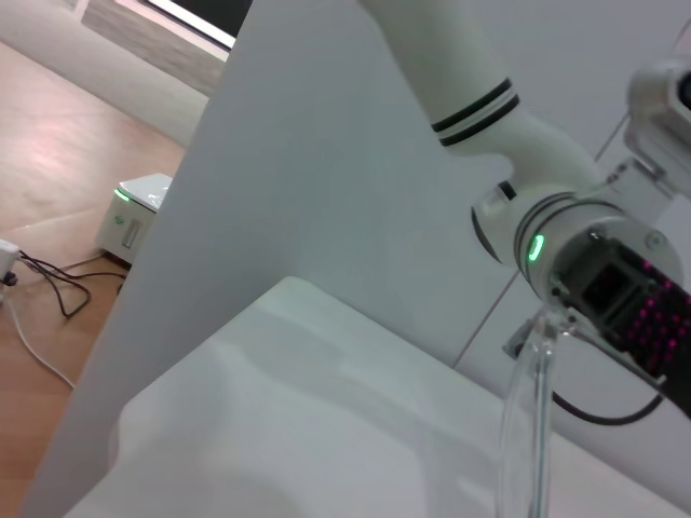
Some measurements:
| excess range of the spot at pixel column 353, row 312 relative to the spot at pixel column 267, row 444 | 293 millimeters |
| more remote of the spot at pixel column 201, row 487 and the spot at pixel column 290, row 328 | the spot at pixel column 290, row 328 |
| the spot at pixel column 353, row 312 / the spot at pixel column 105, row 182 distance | 2267 millimeters |
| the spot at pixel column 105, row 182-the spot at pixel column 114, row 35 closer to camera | the spot at pixel column 105, row 182 |
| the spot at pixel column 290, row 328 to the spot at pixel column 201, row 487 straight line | 256 millimeters |
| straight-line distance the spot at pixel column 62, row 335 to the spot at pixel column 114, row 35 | 4154 millimeters |
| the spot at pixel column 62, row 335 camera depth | 1665 millimeters |
